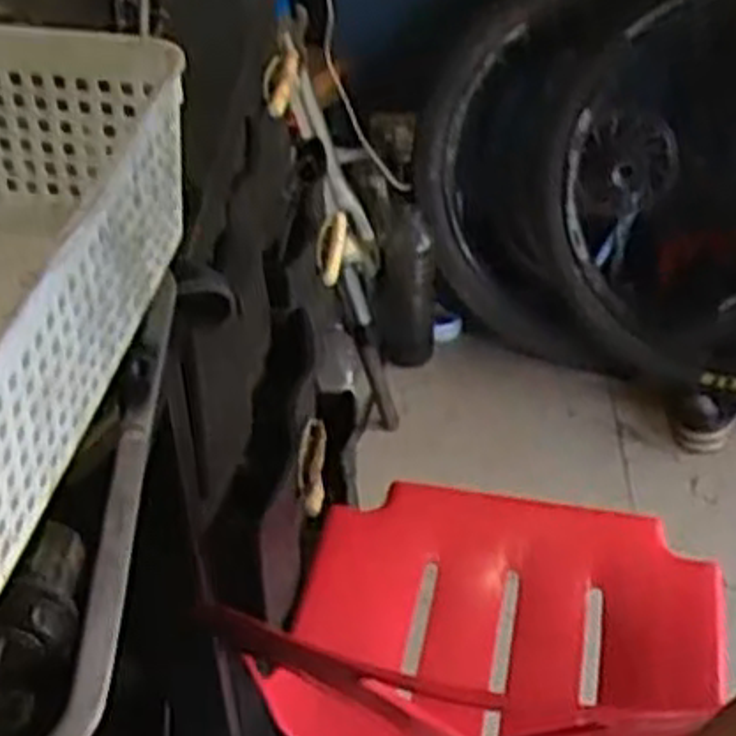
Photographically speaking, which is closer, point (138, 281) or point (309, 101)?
point (138, 281)

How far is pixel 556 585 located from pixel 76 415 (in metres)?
0.756

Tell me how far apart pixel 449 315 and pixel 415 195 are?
21.8 centimetres

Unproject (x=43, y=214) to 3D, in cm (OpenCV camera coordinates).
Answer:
(-14.4, -6.8, 49.0)

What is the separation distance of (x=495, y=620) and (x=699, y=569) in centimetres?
19.4

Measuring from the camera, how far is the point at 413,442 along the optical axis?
1.818 m

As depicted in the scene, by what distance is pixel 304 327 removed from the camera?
1.117 metres

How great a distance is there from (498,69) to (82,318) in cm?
152.1

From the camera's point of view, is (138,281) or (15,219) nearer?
(138,281)

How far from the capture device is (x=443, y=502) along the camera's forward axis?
43.34 inches

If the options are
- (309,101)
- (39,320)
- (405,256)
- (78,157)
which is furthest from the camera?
(405,256)

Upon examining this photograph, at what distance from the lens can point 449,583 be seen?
105.7 cm

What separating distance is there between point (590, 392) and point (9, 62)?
148.6 centimetres

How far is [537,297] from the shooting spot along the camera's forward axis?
190.5 cm

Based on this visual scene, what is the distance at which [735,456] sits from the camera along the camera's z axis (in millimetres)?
1714

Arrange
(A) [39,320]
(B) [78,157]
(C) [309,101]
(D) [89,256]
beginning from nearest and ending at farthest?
(A) [39,320]
(D) [89,256]
(B) [78,157]
(C) [309,101]

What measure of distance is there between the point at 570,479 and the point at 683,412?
0.204 m

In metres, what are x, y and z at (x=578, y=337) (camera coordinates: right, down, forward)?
(0.356, -0.050, 1.899)

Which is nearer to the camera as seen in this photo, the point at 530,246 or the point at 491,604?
the point at 491,604

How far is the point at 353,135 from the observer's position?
6.271 feet

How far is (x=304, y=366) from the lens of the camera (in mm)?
1086

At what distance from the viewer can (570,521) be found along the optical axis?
42.61 inches

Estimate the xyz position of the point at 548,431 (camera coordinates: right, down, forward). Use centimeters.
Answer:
(29.2, 10.4, 181.2)
